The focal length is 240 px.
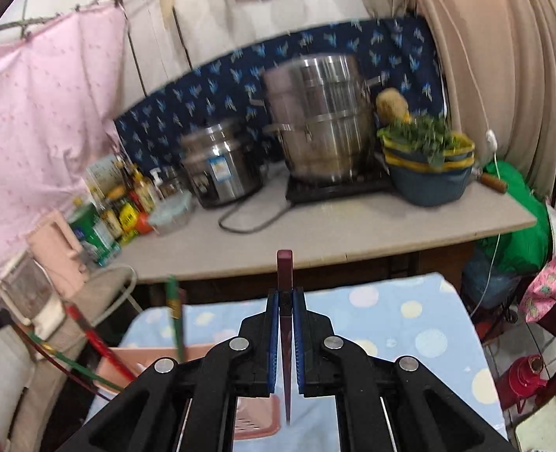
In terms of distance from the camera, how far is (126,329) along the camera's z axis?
65.0 centimetres

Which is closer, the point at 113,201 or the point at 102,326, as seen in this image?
the point at 102,326

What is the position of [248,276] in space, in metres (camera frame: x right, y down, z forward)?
(-0.077, 0.129, 0.611)

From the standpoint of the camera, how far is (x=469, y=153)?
1.284 feet

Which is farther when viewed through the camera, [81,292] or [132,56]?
[132,56]

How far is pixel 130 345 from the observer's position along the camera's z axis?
0.414 meters

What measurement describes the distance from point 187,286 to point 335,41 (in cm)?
98.7

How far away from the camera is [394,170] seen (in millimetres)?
503

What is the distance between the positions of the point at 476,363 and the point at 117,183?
135.4cm

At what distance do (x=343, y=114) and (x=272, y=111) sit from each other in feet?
0.603

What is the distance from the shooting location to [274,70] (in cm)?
50.4

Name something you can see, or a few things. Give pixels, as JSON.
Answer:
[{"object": "holder", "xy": [148, 359]}]

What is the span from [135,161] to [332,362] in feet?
4.244

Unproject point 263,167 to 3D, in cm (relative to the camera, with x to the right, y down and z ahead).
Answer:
(-6.0, -24.7, 101.0)

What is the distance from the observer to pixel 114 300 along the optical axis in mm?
503

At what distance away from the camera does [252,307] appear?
1.409ft

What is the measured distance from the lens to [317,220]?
1.843 feet

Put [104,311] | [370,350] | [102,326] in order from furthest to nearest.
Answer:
[102,326] > [104,311] > [370,350]
